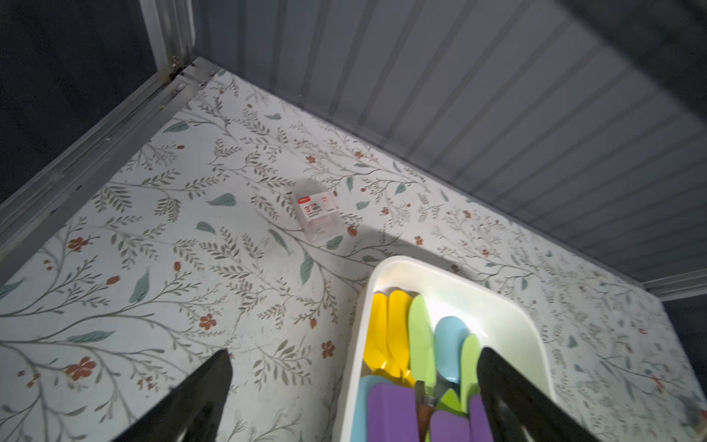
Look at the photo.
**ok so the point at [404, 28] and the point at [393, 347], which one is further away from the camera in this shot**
the point at [404, 28]

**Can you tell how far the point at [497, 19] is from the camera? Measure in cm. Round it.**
32 cm

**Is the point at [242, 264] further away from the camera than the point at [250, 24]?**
nope

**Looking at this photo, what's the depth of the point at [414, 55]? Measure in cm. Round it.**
37 cm

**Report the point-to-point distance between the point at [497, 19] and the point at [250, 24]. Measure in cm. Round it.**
35 cm

